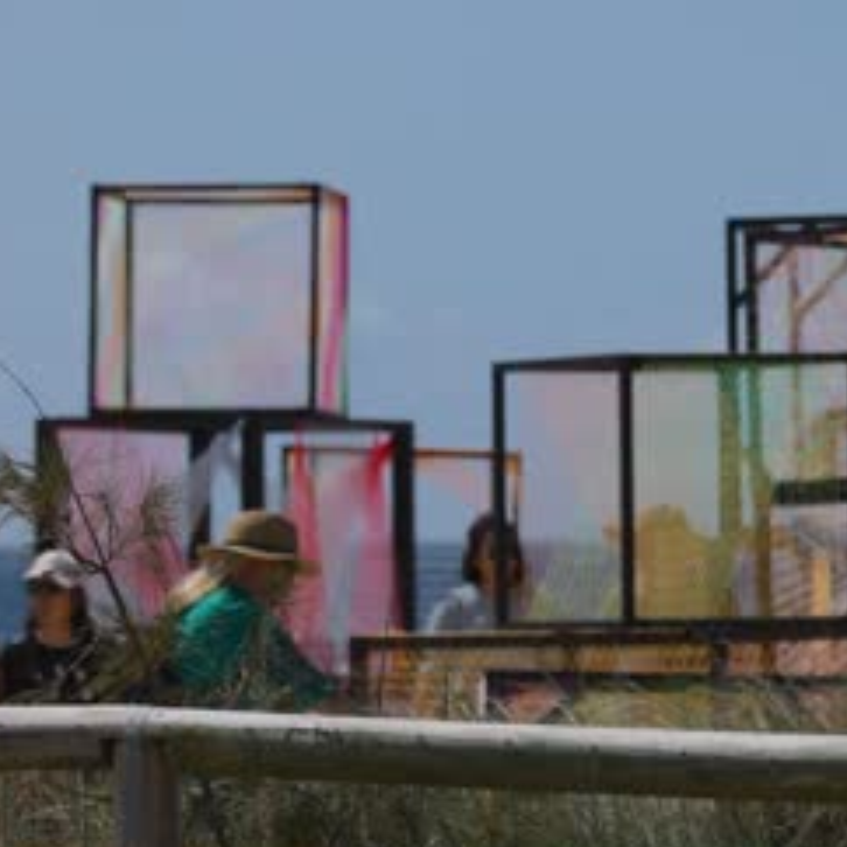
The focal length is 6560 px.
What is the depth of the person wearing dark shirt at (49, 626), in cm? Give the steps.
Endpoints: (52, 548), (47, 701)
True span ≈ 34.9 cm
Apparent span = √((52 - 47)² + (701 - 548)²) = 153 px
Distance = focal length · true span / apparent span = 6560 · 34.9 / 153 = 1496.4 cm
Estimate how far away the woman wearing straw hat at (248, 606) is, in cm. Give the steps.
Endpoints: (280, 513), (281, 698)
True span ≈ 31.5 cm
Apparent span = √((281 - 280)² + (698 - 513)²) = 185 px
Distance = focal length · true span / apparent span = 6560 · 31.5 / 185 = 1117.0 cm
